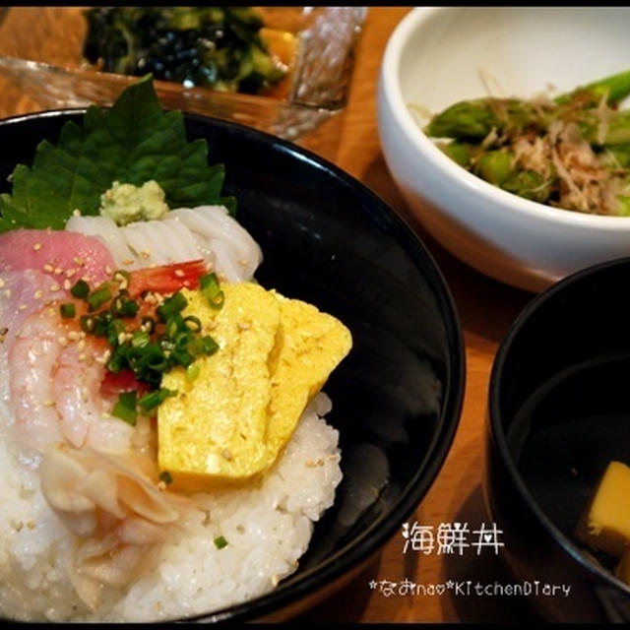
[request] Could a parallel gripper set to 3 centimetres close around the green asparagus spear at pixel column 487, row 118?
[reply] Yes.
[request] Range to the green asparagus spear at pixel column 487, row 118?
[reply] 53.7 centimetres.
